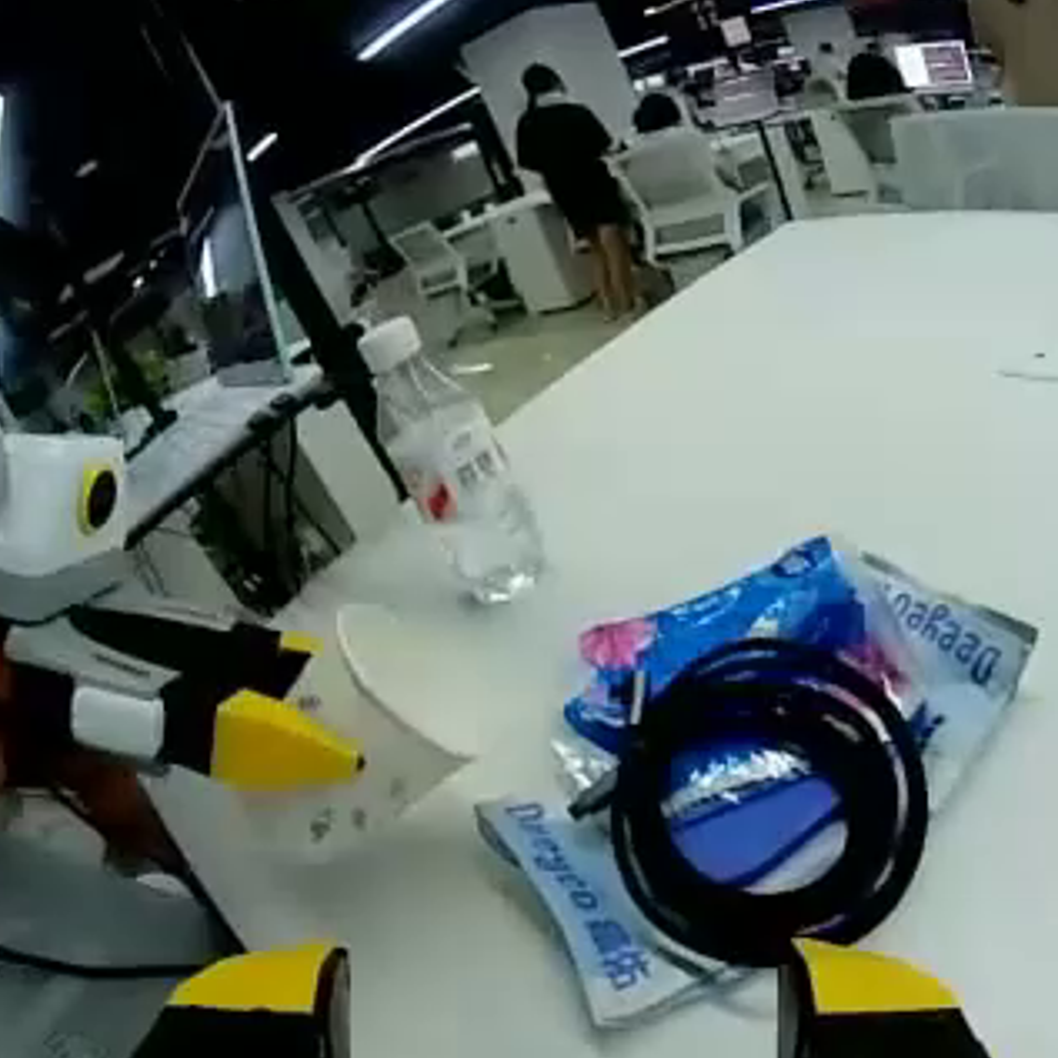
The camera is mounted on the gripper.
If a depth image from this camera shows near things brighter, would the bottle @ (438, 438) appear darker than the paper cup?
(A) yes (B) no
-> (A) yes
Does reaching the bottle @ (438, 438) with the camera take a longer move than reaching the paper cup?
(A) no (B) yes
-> (B) yes
